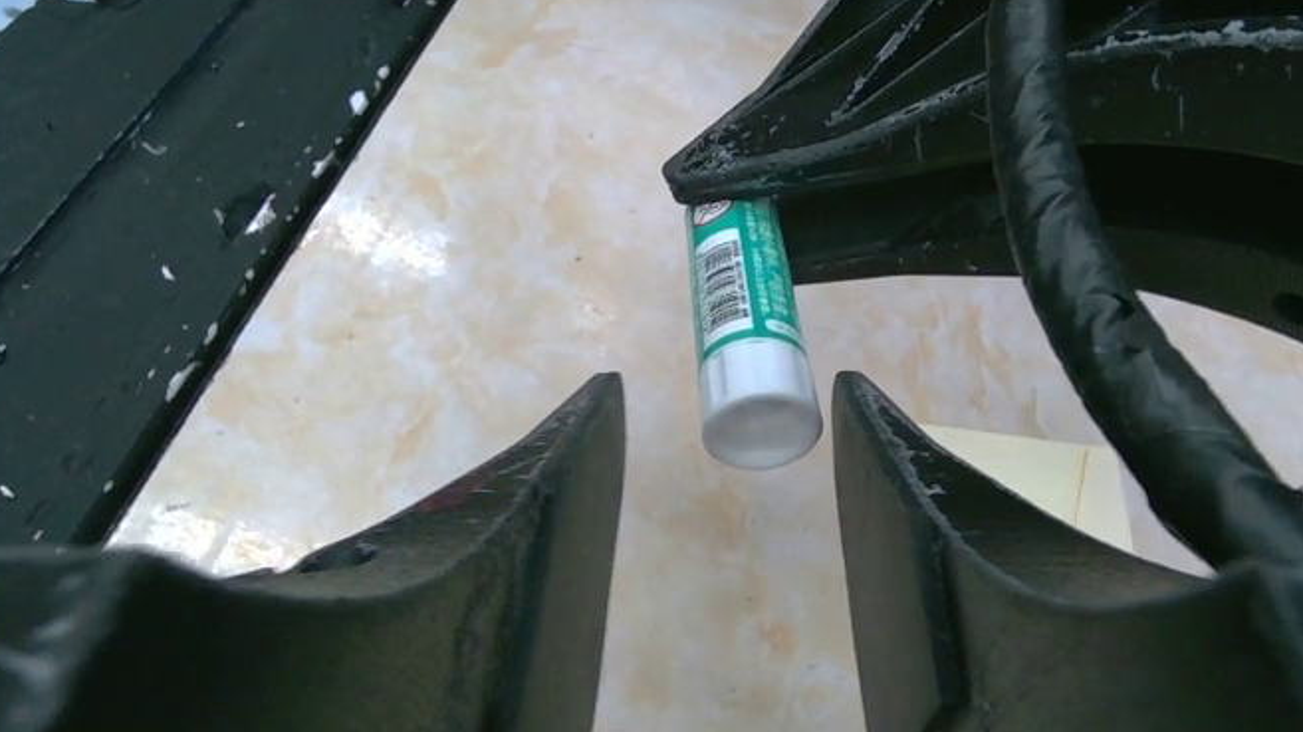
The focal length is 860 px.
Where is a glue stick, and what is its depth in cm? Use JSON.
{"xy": [760, 407], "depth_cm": 13.5}
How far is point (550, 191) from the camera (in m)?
0.353
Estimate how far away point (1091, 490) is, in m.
0.377
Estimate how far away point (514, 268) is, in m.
0.331
